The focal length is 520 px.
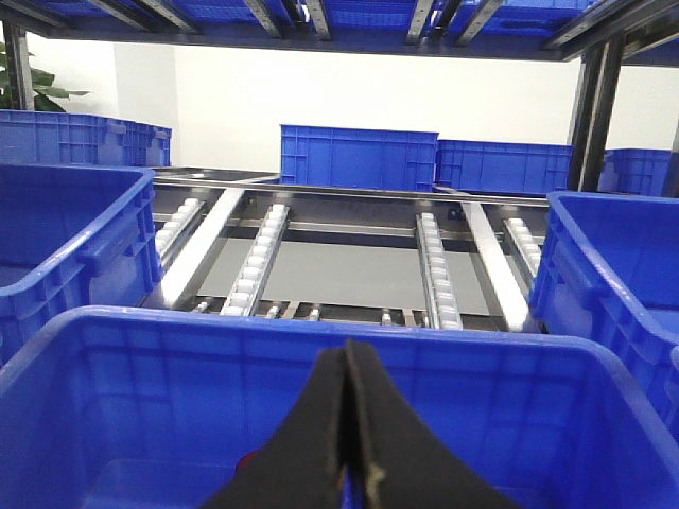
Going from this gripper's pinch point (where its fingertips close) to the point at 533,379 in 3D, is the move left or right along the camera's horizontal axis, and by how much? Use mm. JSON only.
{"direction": "right", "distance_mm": 153}

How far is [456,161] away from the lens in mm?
1787

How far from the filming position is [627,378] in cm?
37.1

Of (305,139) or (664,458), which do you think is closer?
(664,458)

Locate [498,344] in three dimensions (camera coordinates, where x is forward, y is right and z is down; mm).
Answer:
(405, 125, 79)

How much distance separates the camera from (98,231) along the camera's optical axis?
1.833ft

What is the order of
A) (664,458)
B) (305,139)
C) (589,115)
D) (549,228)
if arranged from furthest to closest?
(589,115) > (305,139) > (549,228) > (664,458)

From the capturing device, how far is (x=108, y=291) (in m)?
0.602

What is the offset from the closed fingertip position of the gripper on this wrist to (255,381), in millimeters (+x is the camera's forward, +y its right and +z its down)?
(316, -70, 83)

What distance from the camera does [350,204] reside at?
109.9cm

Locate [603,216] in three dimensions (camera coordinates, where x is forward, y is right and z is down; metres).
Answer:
(0.710, 0.360, -0.034)

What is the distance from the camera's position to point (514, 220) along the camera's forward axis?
1070 mm

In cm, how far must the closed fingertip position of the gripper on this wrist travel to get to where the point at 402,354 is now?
30.5

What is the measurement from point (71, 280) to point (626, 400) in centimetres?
49.2

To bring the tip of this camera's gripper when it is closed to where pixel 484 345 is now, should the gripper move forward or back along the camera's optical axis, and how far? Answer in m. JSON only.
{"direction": "forward", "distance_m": 0.289}

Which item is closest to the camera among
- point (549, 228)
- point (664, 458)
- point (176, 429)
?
point (664, 458)

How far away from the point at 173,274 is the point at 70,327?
353mm

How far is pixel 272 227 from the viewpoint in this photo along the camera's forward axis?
99.5 centimetres

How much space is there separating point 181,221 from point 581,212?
2.250 feet

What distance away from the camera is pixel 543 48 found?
2.056 metres

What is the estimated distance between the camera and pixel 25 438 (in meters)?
0.364

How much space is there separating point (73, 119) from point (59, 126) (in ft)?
0.136

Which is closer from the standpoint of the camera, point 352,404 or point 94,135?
point 352,404

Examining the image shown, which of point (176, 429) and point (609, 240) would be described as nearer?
point (176, 429)

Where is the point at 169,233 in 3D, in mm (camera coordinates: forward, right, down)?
(936, -298, -15)

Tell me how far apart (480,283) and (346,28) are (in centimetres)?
152.3

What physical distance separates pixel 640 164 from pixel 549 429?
4.953ft
